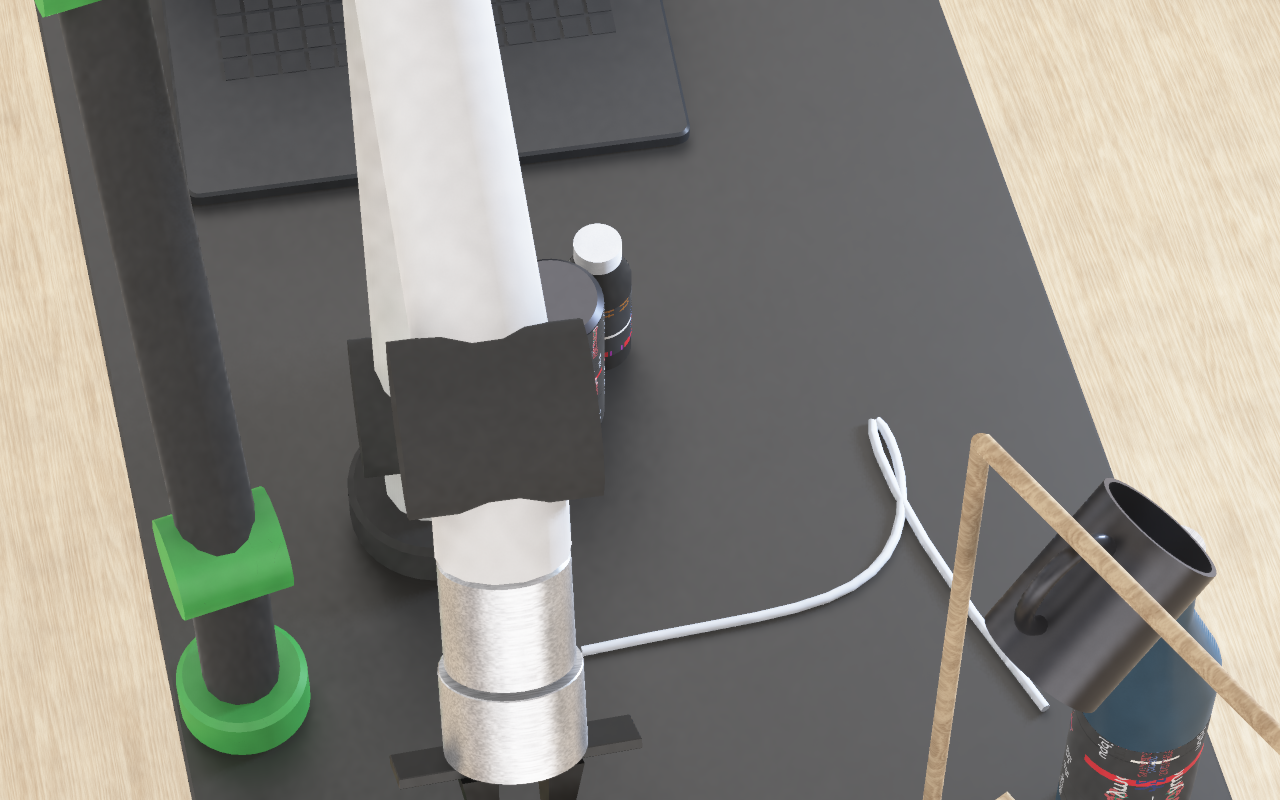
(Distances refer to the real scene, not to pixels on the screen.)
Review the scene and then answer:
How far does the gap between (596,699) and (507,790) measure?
81 mm

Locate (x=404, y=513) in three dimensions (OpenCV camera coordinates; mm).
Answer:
(-143, 69, 2388)

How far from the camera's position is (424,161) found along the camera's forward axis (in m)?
1.824

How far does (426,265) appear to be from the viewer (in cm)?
181.0

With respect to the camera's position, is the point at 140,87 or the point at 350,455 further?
the point at 350,455

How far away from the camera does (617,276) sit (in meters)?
2.425

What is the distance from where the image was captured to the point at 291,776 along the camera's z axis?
232.5 centimetres

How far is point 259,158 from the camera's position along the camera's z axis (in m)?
2.572

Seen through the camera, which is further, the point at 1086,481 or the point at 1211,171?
the point at 1211,171

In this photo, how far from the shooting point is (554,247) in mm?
2547

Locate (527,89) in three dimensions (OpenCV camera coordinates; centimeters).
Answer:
(-7.5, -20.6, 260.6)

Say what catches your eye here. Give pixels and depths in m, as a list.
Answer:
- mug [1084,612]: 1.902 m

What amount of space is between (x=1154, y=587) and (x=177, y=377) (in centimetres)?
54.5

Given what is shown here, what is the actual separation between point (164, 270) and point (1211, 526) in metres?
1.679

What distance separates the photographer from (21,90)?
12.502 feet

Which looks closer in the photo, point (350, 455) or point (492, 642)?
point (492, 642)

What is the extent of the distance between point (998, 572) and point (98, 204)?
64.0 centimetres

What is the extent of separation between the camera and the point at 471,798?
1880 mm
